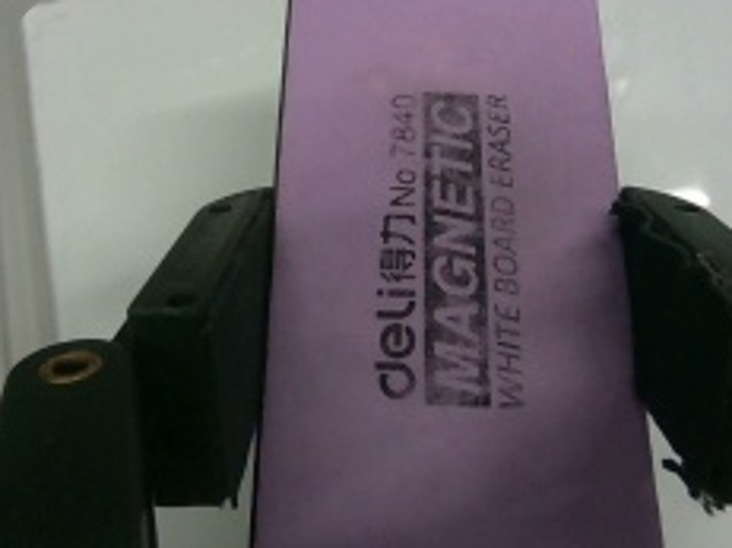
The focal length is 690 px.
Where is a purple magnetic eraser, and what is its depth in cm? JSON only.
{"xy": [457, 479], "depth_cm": 7.7}
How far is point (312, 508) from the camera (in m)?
0.075
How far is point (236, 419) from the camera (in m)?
0.073
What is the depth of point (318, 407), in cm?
7.9
